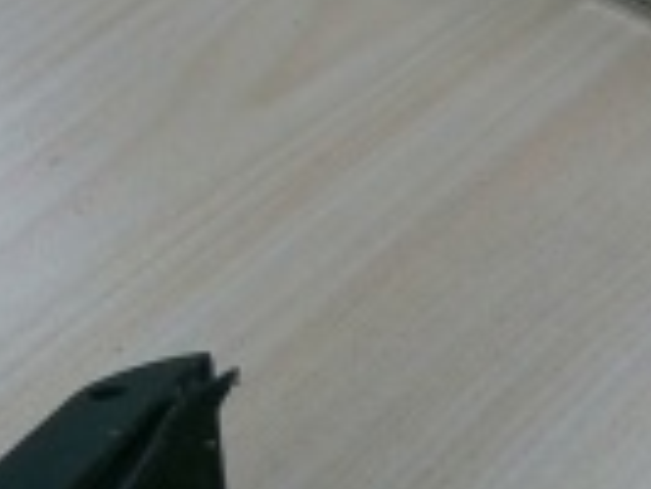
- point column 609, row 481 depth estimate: 16 cm.
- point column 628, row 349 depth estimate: 17 cm.
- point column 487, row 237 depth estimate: 20 cm.
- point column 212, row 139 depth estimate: 23 cm.
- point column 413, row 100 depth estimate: 22 cm.
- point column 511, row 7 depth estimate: 24 cm.
